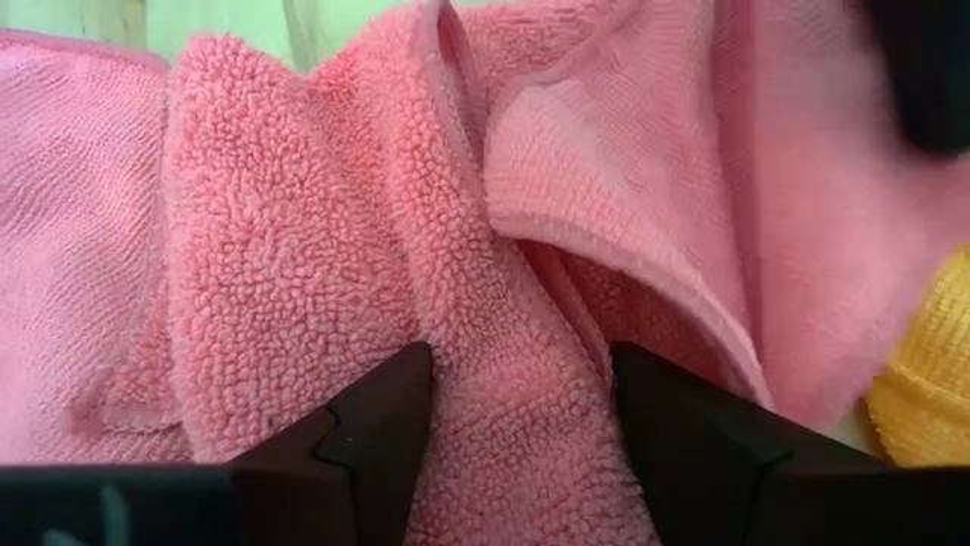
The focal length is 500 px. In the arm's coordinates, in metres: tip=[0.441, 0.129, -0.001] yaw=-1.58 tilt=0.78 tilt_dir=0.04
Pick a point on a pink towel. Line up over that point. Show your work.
Pink towel: at (516, 364)
Spot straight below the gripper: (528, 359)
Gap right in the image ≈ -0.003 m
Gap up in the image ≈ -0.003 m
Image right, in the arm's axes = (cos(yaw), sin(yaw)) = (cos(-1.58), sin(-1.58)) = (-0.009, -1.000)
Image up, in the arm's axes = (-sin(yaw), cos(yaw)) = (1.000, -0.009)
Move = gap right × image right + gap up × image up = -0.003 × (-0.009, -1.000) + (-0.003) × (1.000, -0.009) = (-0.003, 0.003) m
Goal = tip + move = (0.441, 0.129) + (-0.003, 0.003) = (0.438, 0.132) m
Length of the move = √((-0.003)² + 0.003²) = 0.004 m
Lined up to begin with (within 0.02 m)? 0.004 < 0.02, so yes
